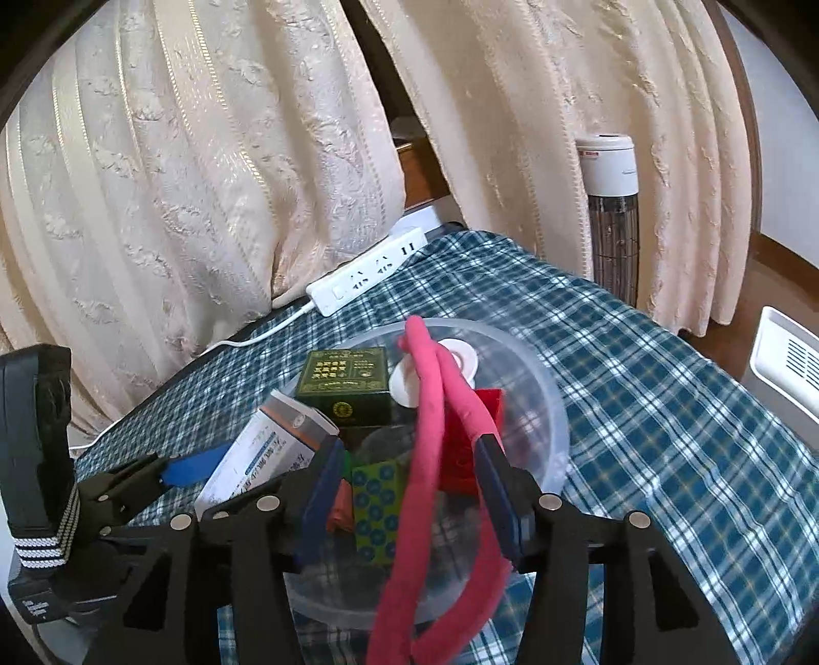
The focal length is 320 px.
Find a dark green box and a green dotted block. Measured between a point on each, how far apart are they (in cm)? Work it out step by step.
Dark green box: pixel (345, 384), depth ≈ 21.1 cm
Green dotted block: pixel (376, 483), depth ≈ 17.0 cm
Gap across the image ≈ 6.0 cm
Depth gap = 21.1 - 17.0 = 4.1 cm
Distance = √(gap across the image² + depth gap²) = √(6.0² + 4.1²) = 7.3 cm
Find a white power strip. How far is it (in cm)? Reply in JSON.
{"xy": [353, 278], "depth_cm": 41.1}
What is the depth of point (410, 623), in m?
0.086
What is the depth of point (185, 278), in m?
0.362
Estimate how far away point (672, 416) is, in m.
0.144
